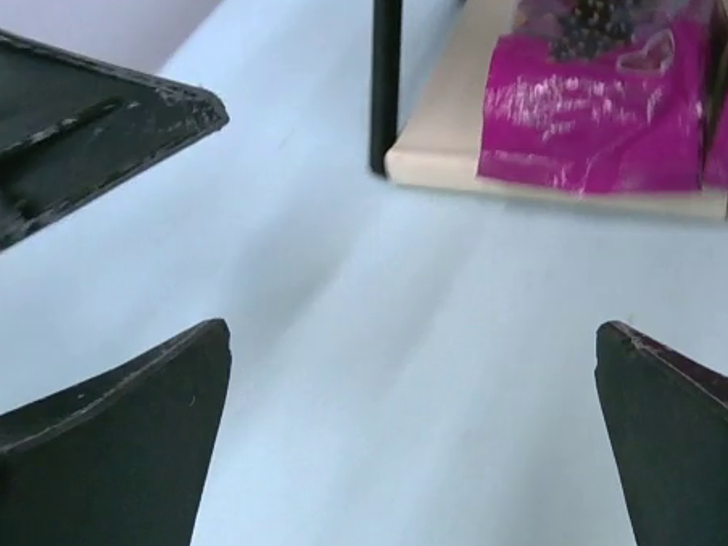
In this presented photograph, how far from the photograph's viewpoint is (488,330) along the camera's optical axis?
0.38 meters

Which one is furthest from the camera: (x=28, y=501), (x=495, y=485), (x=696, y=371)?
(x=495, y=485)

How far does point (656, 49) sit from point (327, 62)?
1.125 feet

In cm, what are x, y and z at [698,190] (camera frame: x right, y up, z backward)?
(17.9, 4.4, -32.3)

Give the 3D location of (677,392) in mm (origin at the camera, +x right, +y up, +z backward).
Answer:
(51, -19, -99)

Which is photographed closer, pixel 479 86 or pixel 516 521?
pixel 516 521

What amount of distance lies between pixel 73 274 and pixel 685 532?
570mm

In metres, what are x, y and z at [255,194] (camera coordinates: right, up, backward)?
(-0.090, 0.066, -0.537)

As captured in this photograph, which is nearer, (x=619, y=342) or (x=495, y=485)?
(x=619, y=342)

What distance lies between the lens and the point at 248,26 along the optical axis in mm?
701

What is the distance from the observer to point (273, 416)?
409 mm

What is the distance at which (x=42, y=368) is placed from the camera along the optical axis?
1.717ft

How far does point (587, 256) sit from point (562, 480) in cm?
13.7

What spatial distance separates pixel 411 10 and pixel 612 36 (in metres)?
0.28

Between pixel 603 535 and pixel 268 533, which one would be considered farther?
pixel 268 533

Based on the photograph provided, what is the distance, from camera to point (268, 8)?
70.6cm

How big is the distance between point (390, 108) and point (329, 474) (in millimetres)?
260

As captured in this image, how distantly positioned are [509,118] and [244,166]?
0.28 m

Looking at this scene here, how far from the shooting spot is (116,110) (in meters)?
0.21

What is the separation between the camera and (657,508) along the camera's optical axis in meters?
0.11

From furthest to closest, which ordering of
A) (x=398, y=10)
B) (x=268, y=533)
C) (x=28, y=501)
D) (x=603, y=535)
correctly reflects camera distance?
(x=398, y=10), (x=268, y=533), (x=603, y=535), (x=28, y=501)

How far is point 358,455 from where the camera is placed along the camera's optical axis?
370mm

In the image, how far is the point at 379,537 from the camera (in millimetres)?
339
